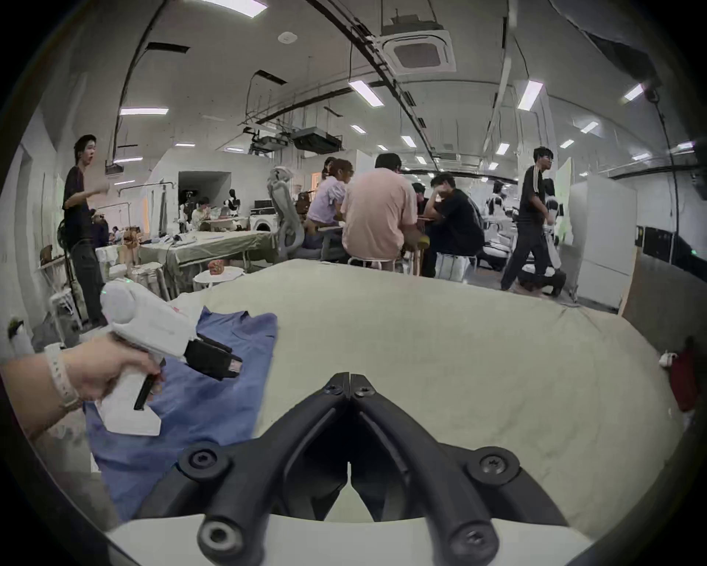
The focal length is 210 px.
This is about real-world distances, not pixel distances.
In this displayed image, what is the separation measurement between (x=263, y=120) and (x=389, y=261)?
579.1 centimetres

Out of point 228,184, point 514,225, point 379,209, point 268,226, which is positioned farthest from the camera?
point 228,184

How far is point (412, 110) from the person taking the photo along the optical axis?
548.4 cm

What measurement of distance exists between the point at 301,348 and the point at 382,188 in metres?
1.158

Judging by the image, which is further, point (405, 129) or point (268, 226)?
point (405, 129)

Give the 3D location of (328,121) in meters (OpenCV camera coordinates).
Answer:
(-0.935, -6.065, 6.308)

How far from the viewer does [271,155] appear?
255.92 inches

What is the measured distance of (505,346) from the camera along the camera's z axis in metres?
0.427

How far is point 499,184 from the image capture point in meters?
2.767

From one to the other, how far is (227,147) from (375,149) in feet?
17.706

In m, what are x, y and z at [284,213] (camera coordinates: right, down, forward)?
(-0.561, -0.572, 1.592)

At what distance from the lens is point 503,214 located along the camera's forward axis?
2744mm

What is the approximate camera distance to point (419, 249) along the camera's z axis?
1.906 metres

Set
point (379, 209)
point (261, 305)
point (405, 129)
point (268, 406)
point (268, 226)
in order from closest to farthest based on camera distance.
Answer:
point (268, 406), point (261, 305), point (379, 209), point (268, 226), point (405, 129)

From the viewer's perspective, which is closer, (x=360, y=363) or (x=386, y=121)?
(x=360, y=363)

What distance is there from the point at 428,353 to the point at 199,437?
45.1 centimetres

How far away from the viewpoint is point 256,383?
0.326 meters

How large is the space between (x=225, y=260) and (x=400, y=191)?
1.575 m

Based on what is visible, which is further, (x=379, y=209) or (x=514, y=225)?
(x=514, y=225)

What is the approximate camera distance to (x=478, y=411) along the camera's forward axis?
0.861 feet

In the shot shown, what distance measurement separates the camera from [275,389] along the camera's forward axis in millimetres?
319

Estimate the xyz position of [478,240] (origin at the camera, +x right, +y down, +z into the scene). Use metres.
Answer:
(1.106, -0.381, 1.628)

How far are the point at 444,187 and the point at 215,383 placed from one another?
2.015 metres
